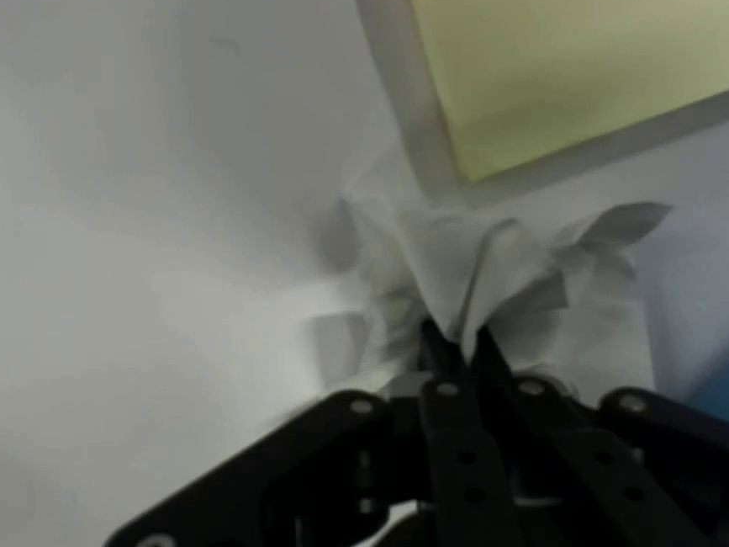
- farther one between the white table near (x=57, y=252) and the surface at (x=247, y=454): The white table near (x=57, y=252)
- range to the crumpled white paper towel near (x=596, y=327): 7 in
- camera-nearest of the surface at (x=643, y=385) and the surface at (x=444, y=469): The surface at (x=444, y=469)
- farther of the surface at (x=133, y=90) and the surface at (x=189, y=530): The surface at (x=133, y=90)
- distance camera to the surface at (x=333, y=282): 7 in
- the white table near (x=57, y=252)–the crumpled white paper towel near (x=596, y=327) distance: 6 in
